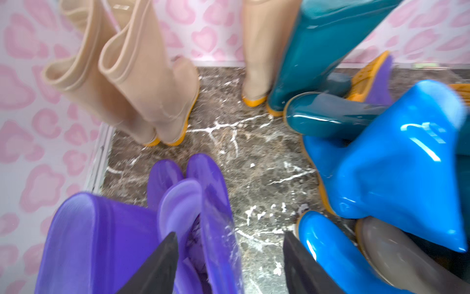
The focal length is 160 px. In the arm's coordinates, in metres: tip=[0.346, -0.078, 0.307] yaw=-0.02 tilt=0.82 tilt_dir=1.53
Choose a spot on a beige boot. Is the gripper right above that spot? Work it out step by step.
Beige boot: at (268, 15)
Where the gripper would land: (227, 217)
Offset right in the picture ~ 0.061 m
Offset up in the picture ~ 0.271 m
Picture right, in the arm's axes = (cos(yaw), sin(yaw)) = (cos(-0.02), sin(-0.02)) = (1.000, -0.020)
Picture up, in the arm's axes = (-sin(yaw), cos(yaw)) = (0.020, 1.000)
Move = offset right * picture right + offset up * picture up = 0.061 * (1.000, -0.020) + 0.271 * (0.020, 1.000) = (0.066, 0.270) m
New position = tip + move = (0.346, -0.078) + (0.066, 0.270) = (0.412, 0.192) m
Length of the move = sqrt(0.066**2 + 0.270**2) = 0.278 m
Lined up (within 0.02 m)? 0.278 >= 0.02, so no
